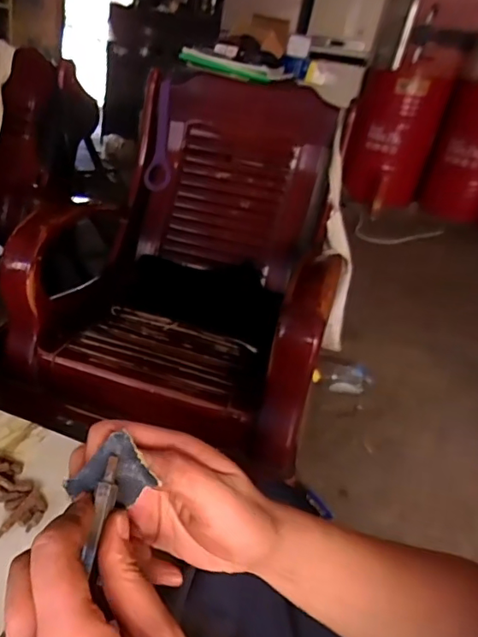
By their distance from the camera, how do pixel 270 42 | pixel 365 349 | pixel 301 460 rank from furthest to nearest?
pixel 365 349 > pixel 270 42 > pixel 301 460

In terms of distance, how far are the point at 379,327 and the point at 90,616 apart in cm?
201.7

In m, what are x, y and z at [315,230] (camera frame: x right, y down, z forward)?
(0.195, -0.243, 1.507)

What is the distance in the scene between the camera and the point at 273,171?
146.7 centimetres

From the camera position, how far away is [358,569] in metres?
0.339

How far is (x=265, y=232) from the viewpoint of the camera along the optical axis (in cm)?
149.7

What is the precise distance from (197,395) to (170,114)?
0.822 metres

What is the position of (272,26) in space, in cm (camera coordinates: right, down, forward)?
(8.3, -85.9, 160.4)

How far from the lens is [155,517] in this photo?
29.7 centimetres

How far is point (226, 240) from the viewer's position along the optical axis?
4.932ft

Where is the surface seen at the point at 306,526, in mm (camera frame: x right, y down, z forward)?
(37, 123, 323)

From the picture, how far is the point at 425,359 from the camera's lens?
2.009 metres

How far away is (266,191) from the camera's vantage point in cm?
148.3

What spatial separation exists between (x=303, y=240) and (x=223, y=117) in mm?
401

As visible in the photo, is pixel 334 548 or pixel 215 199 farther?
pixel 215 199

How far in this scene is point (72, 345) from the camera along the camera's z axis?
1.149 m

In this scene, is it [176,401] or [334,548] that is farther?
[176,401]

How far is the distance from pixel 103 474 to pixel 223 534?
6.9cm

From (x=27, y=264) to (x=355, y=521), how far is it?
968 mm

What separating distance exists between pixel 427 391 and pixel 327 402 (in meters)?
0.359

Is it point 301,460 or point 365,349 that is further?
point 365,349

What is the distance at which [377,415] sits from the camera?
1.659 meters

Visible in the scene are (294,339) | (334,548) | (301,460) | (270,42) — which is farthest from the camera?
(270,42)
